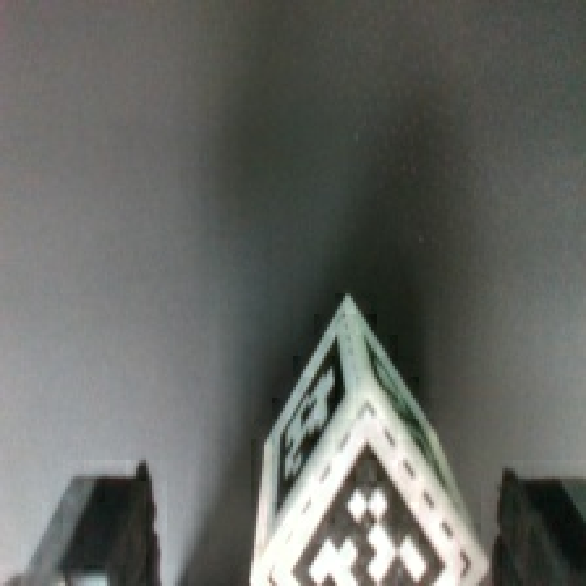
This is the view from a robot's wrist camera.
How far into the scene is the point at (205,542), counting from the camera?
10.9 cm
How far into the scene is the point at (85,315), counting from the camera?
10.1 cm
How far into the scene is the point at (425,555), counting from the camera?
7.5 cm
